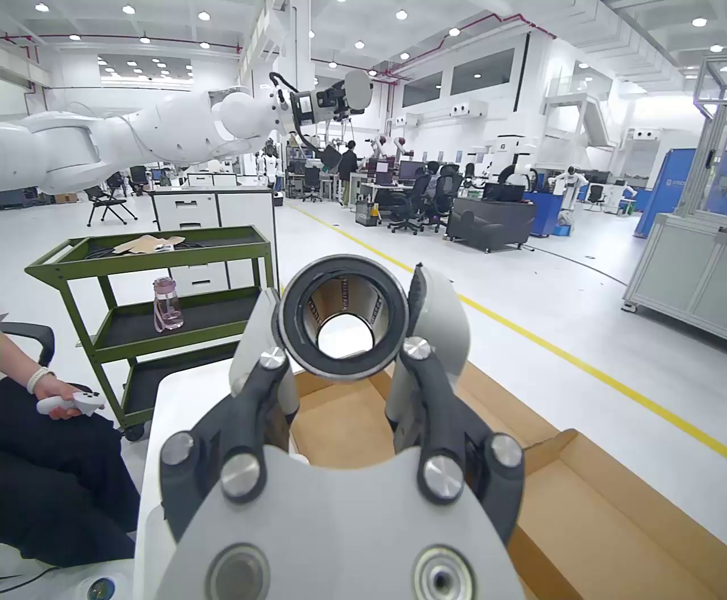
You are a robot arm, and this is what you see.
camera-to-surface at (190, 401) distance: 0.56m
the surface at (491, 54) camera range: 5.11m
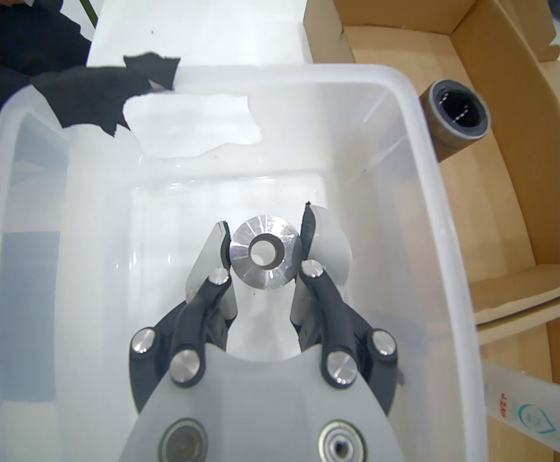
camera-to-surface at (420, 248) distance: 0.09m
the surface at (257, 22) camera range: 0.23m
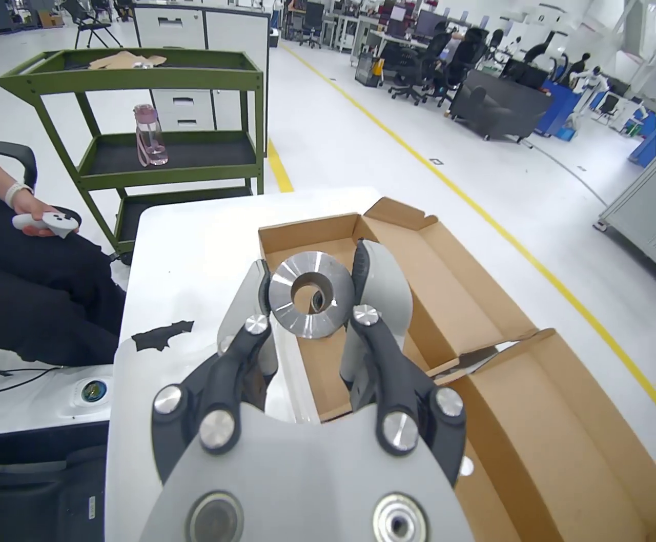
camera-to-open cardboard box near (328, 354) distance: 0.38m
the surface at (337, 19) camera range: 4.39m
